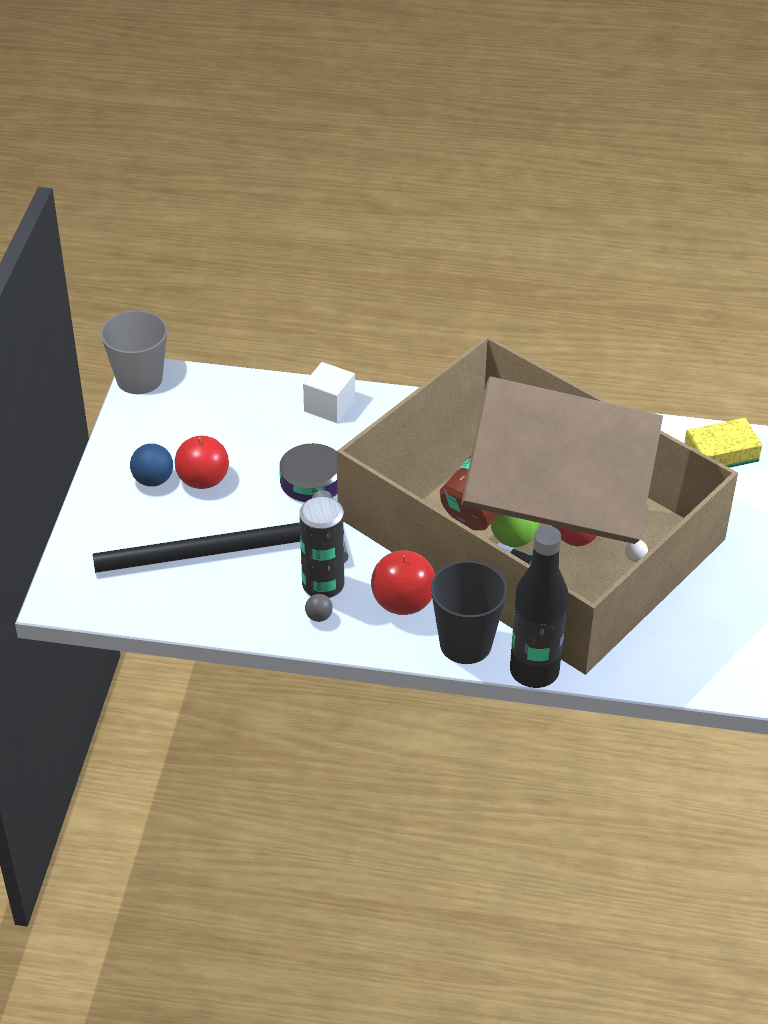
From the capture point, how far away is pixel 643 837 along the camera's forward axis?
2899 millimetres

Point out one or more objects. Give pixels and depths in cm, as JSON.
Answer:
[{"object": "cup", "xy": [136, 349], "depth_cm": 261.4}, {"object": "ball", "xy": [151, 465], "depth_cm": 242.0}]

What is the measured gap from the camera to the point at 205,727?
9.992 ft

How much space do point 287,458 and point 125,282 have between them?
1528 mm

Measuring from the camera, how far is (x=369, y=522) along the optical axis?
2.38 metres

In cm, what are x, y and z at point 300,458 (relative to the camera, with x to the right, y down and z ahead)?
(-11.0, -7.0, 244.9)

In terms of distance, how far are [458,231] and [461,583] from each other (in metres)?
1.88

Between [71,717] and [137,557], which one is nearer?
[137,557]

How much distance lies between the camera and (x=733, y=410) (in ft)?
11.80

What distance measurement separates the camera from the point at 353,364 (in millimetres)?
3685

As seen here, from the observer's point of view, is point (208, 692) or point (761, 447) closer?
point (761, 447)

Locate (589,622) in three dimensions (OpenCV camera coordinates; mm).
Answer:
(240, 129, 2173)

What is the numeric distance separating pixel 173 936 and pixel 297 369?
129.2 centimetres

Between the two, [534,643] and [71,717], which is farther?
[71,717]

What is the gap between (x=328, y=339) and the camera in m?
3.74

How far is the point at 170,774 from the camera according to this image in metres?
2.98

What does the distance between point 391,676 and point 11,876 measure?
0.77 m

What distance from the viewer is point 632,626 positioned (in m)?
2.28
